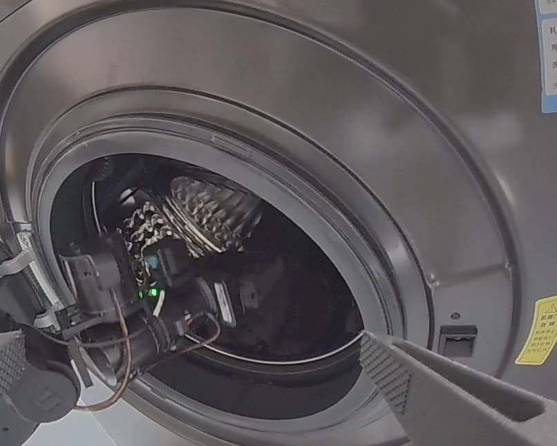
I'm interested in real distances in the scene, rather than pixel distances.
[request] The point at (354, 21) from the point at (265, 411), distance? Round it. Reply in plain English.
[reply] I get 14 inches.
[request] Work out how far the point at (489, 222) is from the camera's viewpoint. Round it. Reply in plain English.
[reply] I'd say 6 inches.
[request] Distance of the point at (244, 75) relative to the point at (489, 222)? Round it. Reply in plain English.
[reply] Just about 5 inches.
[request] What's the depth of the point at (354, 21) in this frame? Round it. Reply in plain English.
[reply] Approximately 5 inches.
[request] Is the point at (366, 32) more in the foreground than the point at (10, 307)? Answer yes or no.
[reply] yes
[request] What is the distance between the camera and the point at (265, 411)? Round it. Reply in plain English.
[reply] 14 inches or so.
